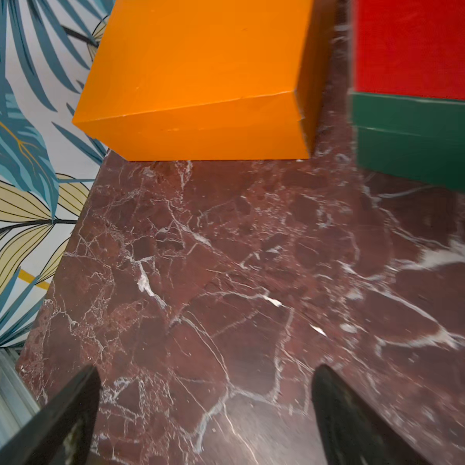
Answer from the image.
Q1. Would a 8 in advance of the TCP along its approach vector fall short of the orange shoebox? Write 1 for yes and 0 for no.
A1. 1

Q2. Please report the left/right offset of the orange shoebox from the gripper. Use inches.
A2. right by 0.1

